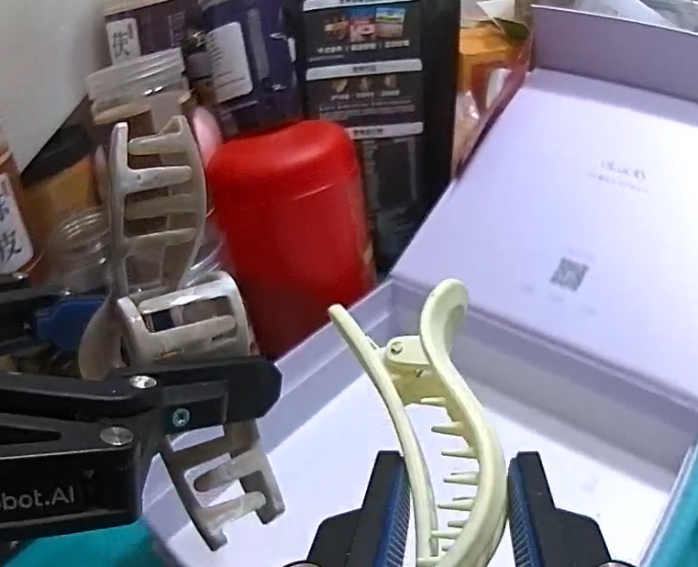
The estimated depth of the spot at pixel (637, 91) from the camera is 36.9 centimetres.
Looking through the camera, the spot at pixel (644, 11) is about 43.8 centimetres away.
From the viewpoint of this photo, the spot at pixel (577, 176) is 35.1 centimetres away.
In this image, the depth of the spot at pixel (284, 455) is roughly 33.2 centimetres.
The photo places the spot at pixel (379, 324) at a depth of 37.9 centimetres.
The spot at pixel (614, 197) and the spot at pixel (379, 324) sit about 17.7 centimetres from each other.
Looking through the camera, the spot at pixel (643, 168) is about 33.2 centimetres away.
